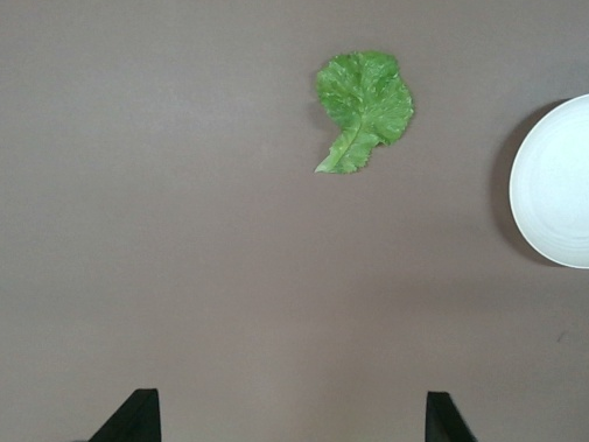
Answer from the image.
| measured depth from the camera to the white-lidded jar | no white-lidded jar in this image |
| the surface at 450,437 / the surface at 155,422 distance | 0.094 m |
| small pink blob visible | N |
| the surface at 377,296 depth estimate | 0.632 m |
